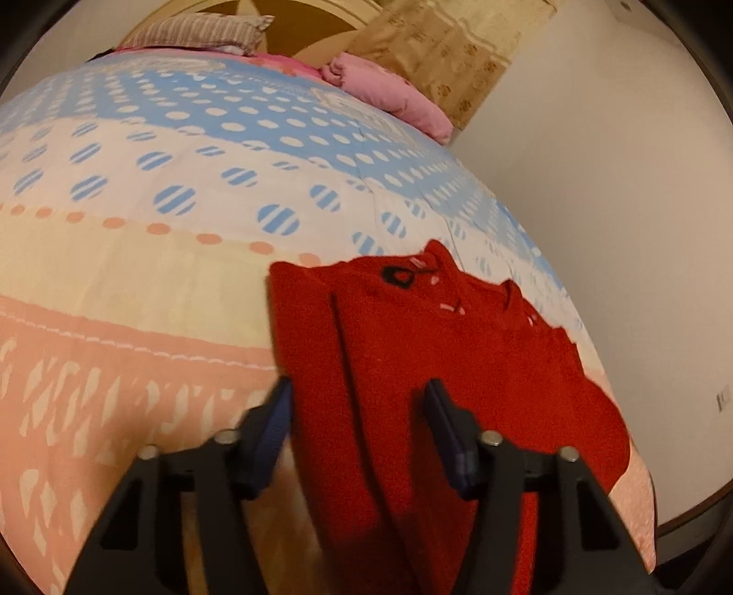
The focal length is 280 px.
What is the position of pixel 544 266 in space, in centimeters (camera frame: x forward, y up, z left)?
(57.0, 11.1, -45.1)

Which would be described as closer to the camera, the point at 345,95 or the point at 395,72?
the point at 345,95

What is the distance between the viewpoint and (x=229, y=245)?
0.137m

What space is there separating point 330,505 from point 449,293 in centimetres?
17.3

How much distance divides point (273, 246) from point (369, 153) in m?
0.289

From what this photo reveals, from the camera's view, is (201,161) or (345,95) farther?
(345,95)

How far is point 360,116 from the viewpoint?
53.5cm

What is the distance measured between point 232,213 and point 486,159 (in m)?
1.801

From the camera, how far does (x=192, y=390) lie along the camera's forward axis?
8.8 cm

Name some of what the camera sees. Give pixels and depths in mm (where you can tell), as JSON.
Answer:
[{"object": "folded pink blanket", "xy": [393, 95], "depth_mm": 763}, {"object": "white wall", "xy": [618, 228]}, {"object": "patterned bedspread", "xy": [137, 274], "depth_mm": 98}, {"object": "round wooden headboard", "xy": [311, 18]}, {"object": "striped pillow", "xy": [192, 32]}]

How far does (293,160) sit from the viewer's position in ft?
0.765

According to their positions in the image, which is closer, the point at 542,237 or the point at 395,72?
the point at 395,72

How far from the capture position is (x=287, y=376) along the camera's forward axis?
0.107 metres

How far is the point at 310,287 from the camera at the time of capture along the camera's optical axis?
131mm

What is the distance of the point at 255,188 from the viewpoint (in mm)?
179

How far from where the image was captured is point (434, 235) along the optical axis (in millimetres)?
280

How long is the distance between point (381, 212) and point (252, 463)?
23.4 centimetres

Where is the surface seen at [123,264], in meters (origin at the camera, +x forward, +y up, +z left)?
(0.096, 0.022, 0.110)
